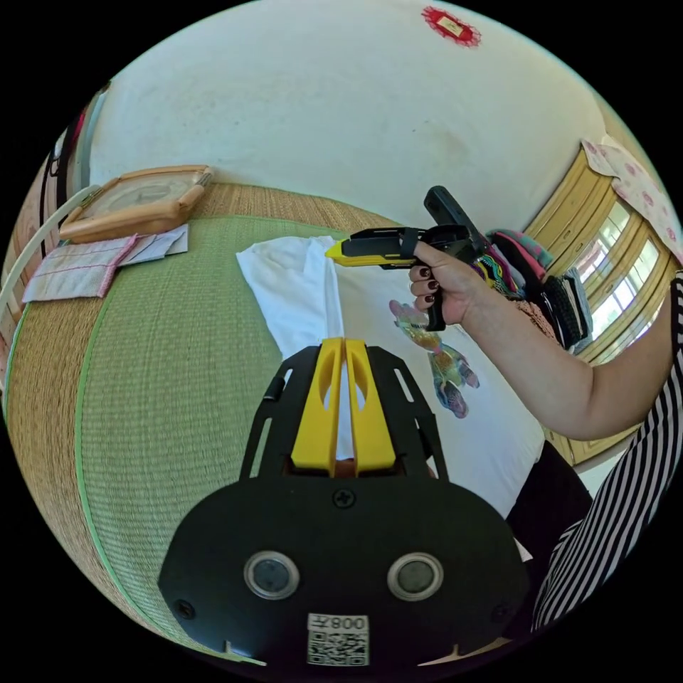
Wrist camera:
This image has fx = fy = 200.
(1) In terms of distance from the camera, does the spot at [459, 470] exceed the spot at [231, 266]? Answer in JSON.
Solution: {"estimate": false}
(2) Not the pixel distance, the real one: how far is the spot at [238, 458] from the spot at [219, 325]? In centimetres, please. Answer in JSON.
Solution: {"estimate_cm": 19.6}
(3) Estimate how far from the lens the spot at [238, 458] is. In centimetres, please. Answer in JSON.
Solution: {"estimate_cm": 19.0}
